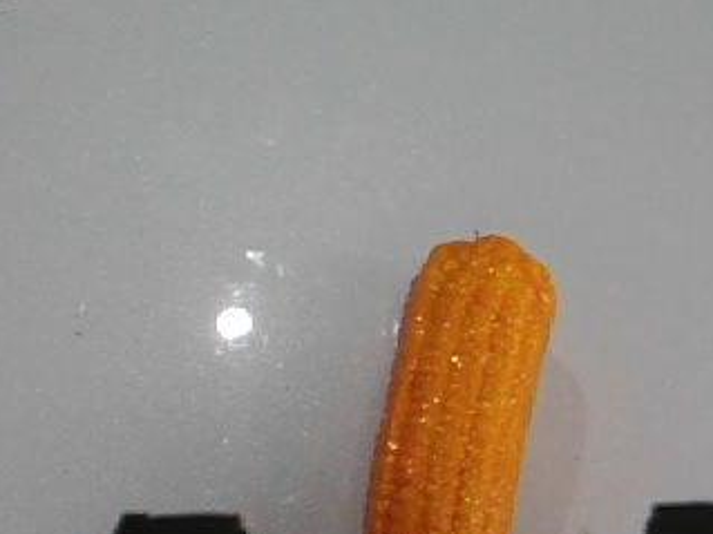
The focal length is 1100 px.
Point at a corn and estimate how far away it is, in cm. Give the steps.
Position in the image: (481, 304)
Edges: (375, 451), (518, 480)
Apparent size = sqrt((518 - 375)^2 + (480 - 451)^2) = 146 px
Actual size: about 4.1 cm
Depth = focal length * actual size / apparent size = 1100 * 4.1 / 146 = 30.9 cm
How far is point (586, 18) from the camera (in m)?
0.45
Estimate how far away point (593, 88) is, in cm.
42.5
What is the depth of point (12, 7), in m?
0.46
